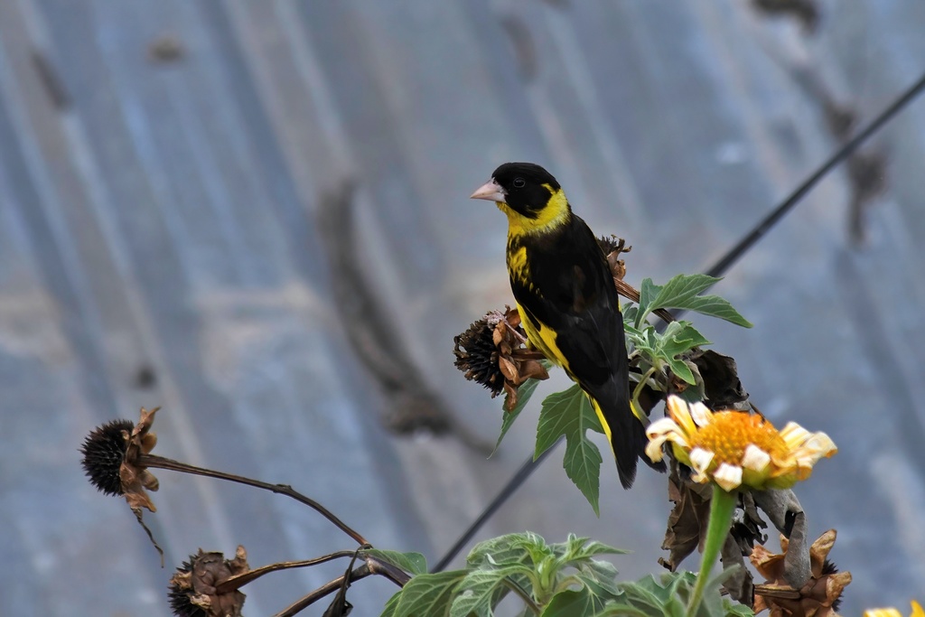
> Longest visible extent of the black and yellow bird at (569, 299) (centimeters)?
~14 cm
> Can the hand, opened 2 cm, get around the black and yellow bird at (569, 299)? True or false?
false
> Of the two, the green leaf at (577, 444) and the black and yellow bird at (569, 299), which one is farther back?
the black and yellow bird
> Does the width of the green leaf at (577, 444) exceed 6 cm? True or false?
false
